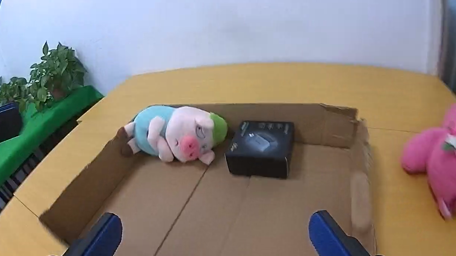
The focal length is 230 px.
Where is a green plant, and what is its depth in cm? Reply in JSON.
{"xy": [58, 74], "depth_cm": 96.5}
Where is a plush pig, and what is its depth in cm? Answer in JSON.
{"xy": [186, 134], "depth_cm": 38.1}
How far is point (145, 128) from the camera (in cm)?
40.7
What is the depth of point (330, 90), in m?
0.546
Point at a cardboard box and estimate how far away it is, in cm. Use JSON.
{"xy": [215, 248], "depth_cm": 28.8}
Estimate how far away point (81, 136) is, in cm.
65.9
